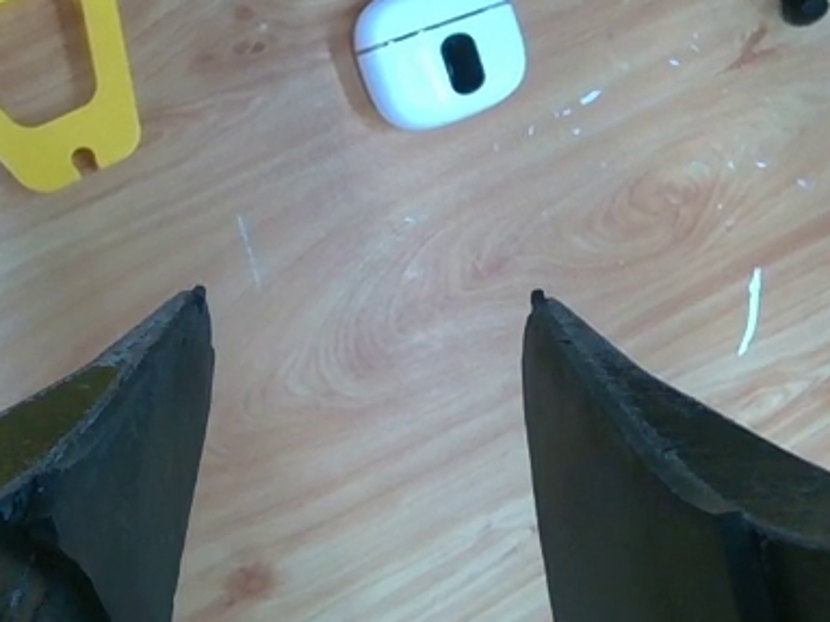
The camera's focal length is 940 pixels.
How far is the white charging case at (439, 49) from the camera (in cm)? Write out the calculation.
True span ≈ 5.2 cm
Opposite edges: (362, 76), (516, 24)
Apparent span = √((516 − 362)² + (76 − 24)²) = 163 px
Distance = focal length × true span / apparent span = 940 × 5.2 / 163 = 30.0 cm
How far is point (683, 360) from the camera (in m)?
0.35
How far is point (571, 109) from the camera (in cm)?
33.0
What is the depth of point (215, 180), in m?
0.29
